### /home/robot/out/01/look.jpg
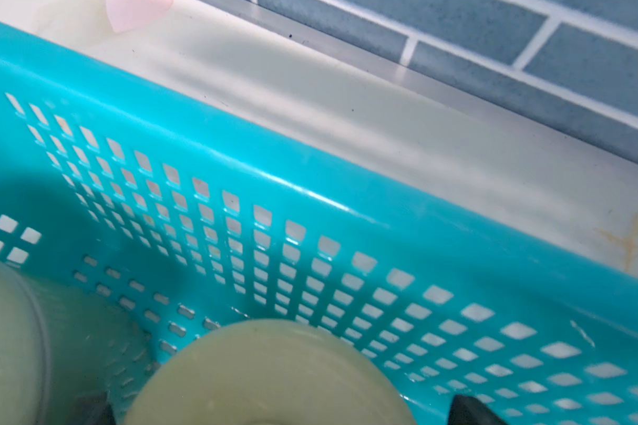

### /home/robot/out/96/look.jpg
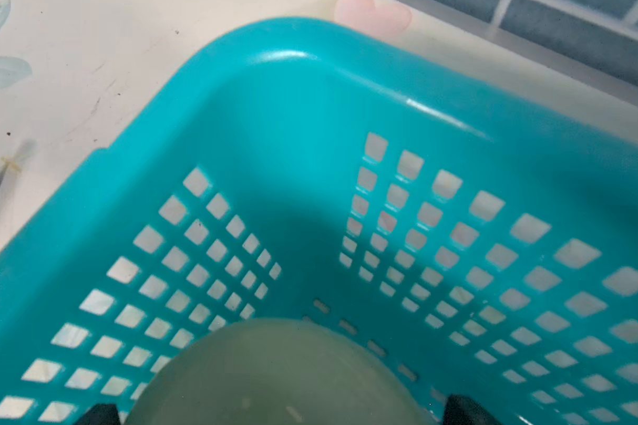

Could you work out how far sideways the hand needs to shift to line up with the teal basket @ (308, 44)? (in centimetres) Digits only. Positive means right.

0.6

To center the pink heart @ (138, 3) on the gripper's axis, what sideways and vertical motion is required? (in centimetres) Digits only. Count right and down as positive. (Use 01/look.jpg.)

[-10.8, -9.9]

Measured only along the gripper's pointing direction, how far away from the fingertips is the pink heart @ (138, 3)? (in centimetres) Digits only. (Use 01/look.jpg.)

25.0

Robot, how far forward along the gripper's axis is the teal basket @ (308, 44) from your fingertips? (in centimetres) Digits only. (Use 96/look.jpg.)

4.6

